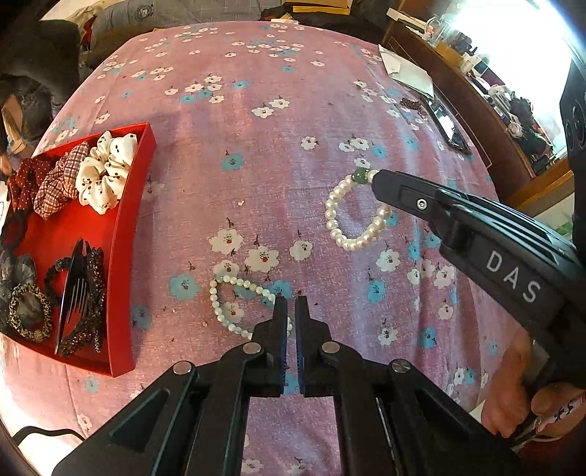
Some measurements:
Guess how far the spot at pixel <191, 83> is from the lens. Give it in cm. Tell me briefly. Estimated at 25.2 centimeters.
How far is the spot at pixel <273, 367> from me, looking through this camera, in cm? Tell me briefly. Approximately 7.3 centimeters.
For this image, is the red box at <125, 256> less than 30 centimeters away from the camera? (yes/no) Yes.
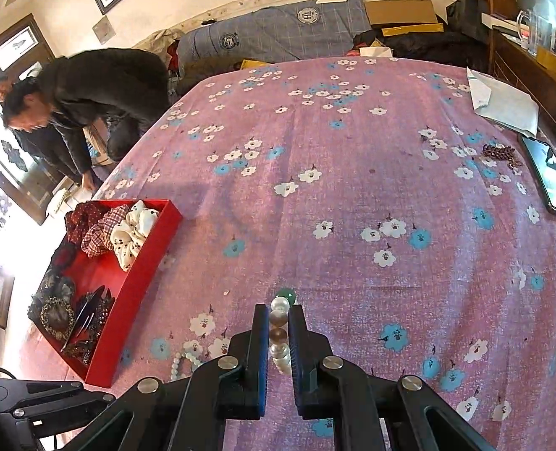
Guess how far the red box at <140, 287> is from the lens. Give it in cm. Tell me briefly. Estimated at 25.6 centimeters.
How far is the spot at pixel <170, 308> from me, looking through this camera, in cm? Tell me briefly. Approximately 24.2 centimeters.
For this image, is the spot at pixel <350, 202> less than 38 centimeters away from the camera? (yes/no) Yes.
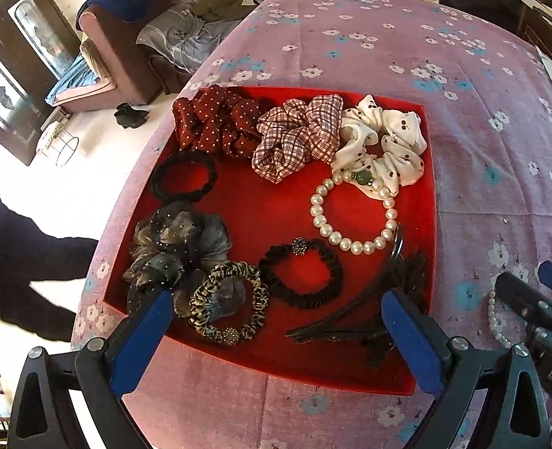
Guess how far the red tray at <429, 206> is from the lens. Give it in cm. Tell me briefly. Estimated at 16.1 centimeters.
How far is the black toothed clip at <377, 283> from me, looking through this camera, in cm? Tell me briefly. Approximately 14.1 centimeters.
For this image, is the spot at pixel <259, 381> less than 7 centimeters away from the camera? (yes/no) No.
